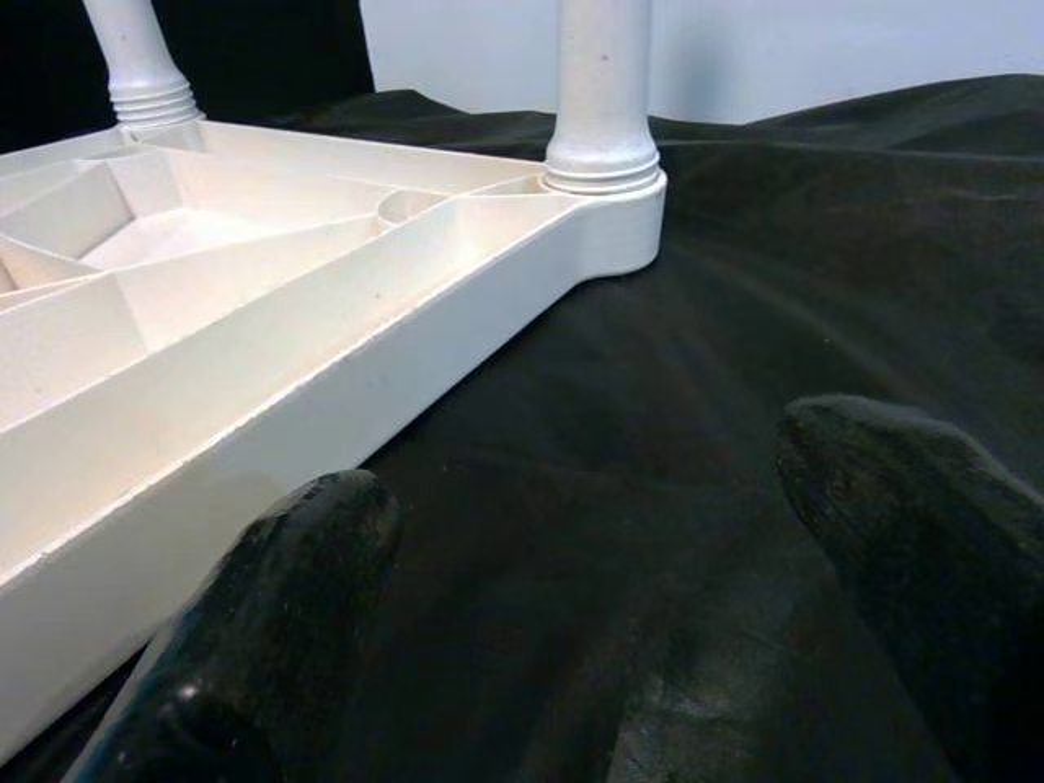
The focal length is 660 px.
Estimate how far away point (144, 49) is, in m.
0.390
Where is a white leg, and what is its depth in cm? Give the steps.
Position in the image: (150, 93)
Opposite edges: (109, 70), (167, 49)
Size in pixels = sqrt((167 - 109)^2 + (70 - 49)^2) = 62 px
True size: about 3.5 cm
Distance from the camera = focal length * true size / size in pixels = 660 * 3.5 / 62 = 37.3 cm
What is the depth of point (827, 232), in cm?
29.1
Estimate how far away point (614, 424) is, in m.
0.201
